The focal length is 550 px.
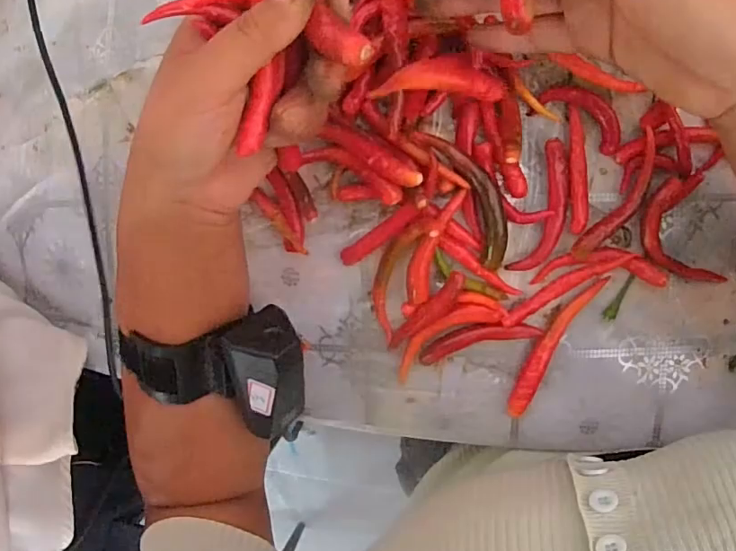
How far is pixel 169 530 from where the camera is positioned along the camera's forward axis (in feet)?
0.883

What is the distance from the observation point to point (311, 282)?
0.305 metres

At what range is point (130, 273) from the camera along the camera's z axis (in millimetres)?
236

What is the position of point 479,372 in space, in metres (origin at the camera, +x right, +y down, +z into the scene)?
(0.061, 0.054, 0.297)

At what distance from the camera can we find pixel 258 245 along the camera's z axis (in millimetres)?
307

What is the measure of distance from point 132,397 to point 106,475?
0.123m

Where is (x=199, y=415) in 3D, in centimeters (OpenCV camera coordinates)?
(-8.7, 7.5, 27.3)

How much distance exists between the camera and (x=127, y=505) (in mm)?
360

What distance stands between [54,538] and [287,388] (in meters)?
0.200

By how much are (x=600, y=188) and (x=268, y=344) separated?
0.595ft

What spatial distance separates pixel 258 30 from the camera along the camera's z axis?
0.175m

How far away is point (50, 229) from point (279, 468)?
3.107 ft

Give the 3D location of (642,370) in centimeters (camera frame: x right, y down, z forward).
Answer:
(15.1, 5.6, 27.7)

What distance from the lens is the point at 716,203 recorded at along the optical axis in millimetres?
253

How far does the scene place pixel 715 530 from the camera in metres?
0.174

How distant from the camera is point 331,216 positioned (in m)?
0.297
